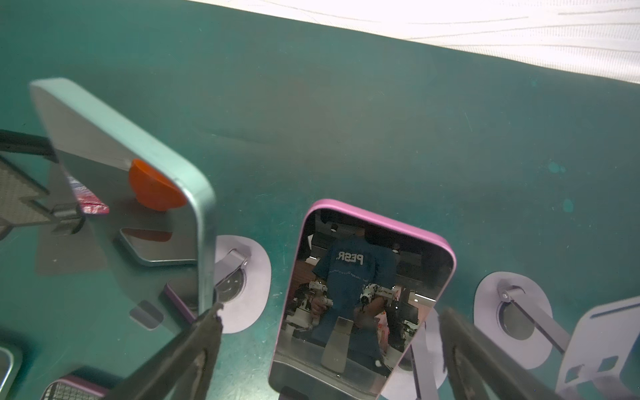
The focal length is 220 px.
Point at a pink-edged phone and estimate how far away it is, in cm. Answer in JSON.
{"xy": [363, 294], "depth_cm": 11.0}
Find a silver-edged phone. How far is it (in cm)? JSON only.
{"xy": [138, 193], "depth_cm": 7.6}
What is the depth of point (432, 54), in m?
0.295
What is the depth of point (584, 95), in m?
0.296
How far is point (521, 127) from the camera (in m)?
0.278
